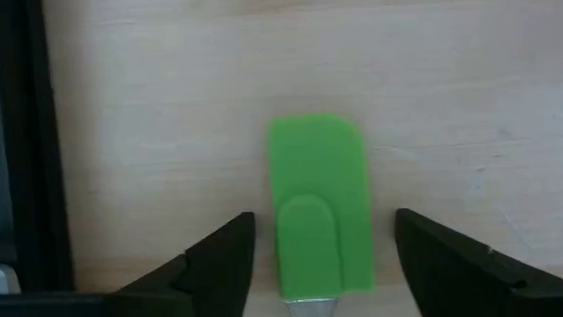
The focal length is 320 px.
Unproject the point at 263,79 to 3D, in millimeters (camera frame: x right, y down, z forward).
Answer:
(-6, -26, 106)

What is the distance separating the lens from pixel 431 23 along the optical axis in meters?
0.098

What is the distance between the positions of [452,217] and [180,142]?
0.308ft

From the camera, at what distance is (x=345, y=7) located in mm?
101

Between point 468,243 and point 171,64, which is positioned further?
point 171,64

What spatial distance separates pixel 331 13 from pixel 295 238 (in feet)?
0.233

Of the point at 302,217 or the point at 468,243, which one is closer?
the point at 468,243

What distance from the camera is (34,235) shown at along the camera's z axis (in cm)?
9.8

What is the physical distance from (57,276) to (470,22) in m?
0.153

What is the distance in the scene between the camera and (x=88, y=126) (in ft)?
0.375

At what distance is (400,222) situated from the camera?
0.098 m

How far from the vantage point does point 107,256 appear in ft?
0.385

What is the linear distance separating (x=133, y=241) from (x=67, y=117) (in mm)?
49

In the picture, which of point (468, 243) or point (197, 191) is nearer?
point (468, 243)

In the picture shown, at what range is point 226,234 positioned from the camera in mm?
86

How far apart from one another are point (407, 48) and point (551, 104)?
0.047 meters

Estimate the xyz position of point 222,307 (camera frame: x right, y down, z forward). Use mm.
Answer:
(-14, 34, 73)

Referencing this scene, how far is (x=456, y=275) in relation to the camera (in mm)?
69

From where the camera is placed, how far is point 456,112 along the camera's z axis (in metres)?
0.099

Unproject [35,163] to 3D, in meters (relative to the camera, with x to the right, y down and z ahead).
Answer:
(-0.076, 0.002, 0.102)

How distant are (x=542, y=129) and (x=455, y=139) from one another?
26 millimetres
